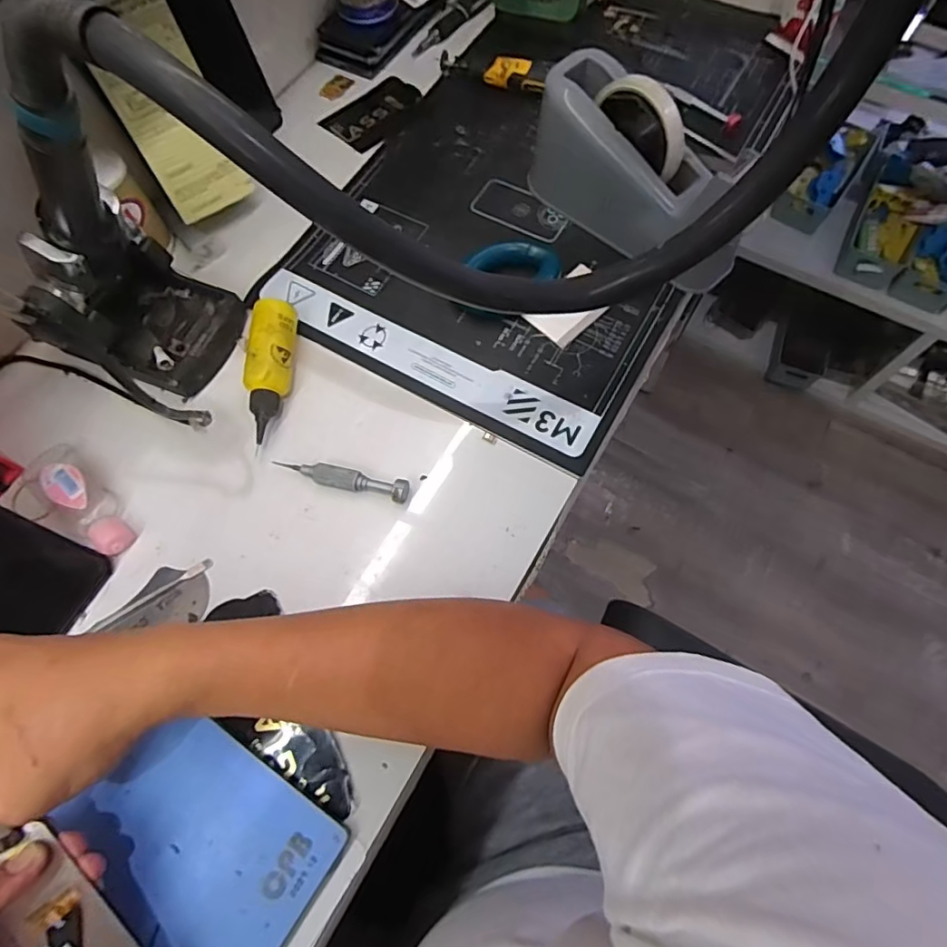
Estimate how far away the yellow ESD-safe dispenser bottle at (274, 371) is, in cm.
44.9
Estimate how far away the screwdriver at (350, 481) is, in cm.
42.4
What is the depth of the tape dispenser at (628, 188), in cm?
47.3
